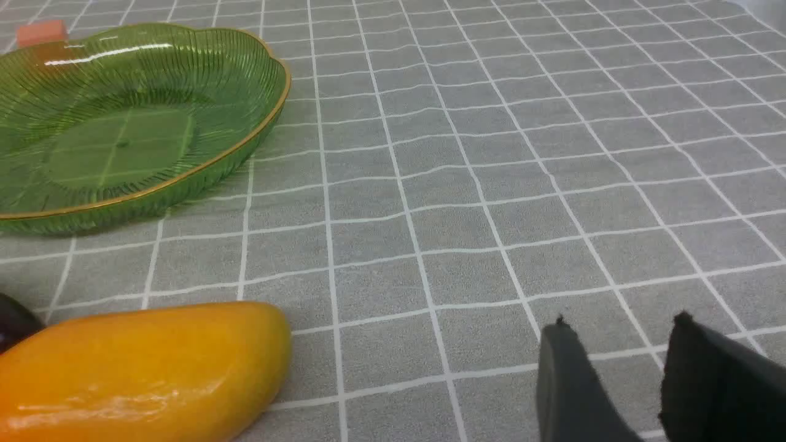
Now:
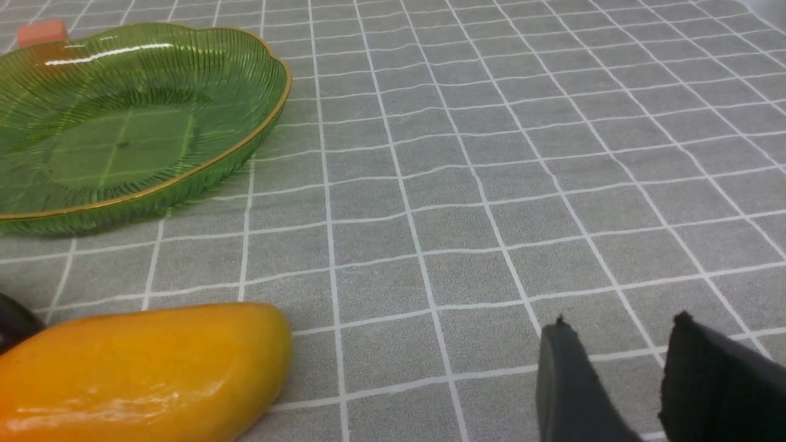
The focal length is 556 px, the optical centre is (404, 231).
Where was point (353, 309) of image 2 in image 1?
[351, 309]
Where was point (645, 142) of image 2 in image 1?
[643, 143]
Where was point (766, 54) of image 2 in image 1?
[763, 55]
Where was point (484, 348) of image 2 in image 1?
[482, 348]
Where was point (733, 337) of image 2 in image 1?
[730, 336]
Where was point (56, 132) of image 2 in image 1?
[56, 132]
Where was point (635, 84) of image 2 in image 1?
[633, 85]
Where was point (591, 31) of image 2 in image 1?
[589, 32]
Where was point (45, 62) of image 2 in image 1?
[45, 63]
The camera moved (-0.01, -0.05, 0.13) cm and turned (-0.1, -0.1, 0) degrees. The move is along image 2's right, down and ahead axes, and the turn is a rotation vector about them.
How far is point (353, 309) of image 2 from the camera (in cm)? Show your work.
Match in image 1: (351, 309)
Lens distortion: small
Corrected for the turn = (351, 309) rotated by (0.1, 0.1, 0) degrees = (352, 308)
Shift in x = 352 - 353 = -1 px, too small to triangulate
Depth ≈ 27.9 cm
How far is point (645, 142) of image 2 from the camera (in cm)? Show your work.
Match in image 1: (643, 143)
Lens distortion: small
Corrected for the turn = (643, 143) rotated by (0.1, 0.1, 0) degrees = (644, 142)
Shift in x = 644 - 645 = -1 px, too small to triangulate
Depth ≈ 39.1 cm
